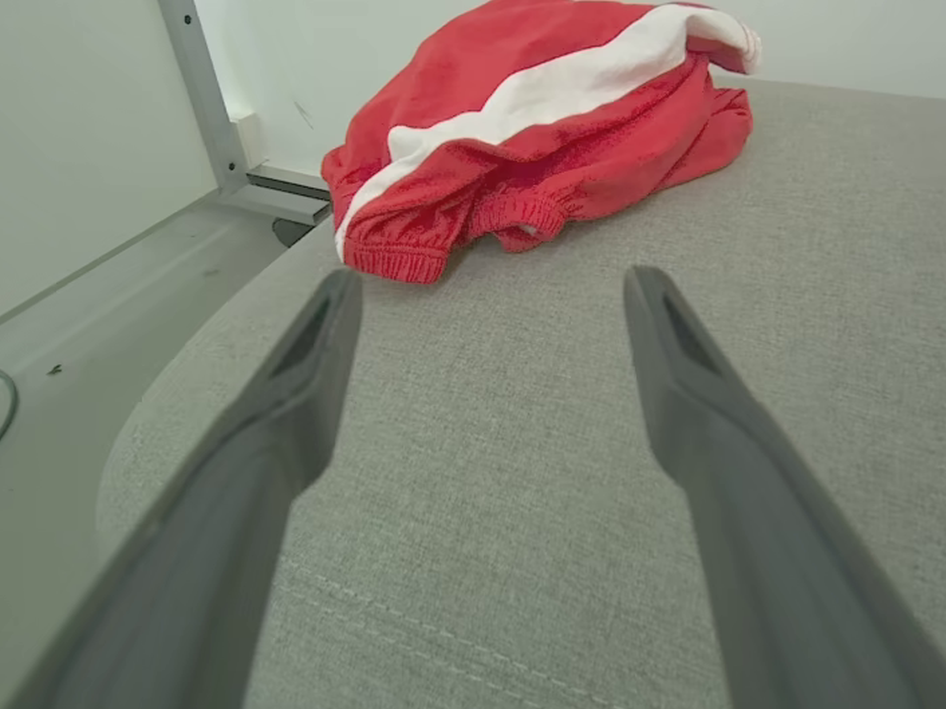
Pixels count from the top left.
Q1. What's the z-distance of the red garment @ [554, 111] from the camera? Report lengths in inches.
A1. 13.2 in.

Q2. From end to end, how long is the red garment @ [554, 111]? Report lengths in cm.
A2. 24.8 cm.

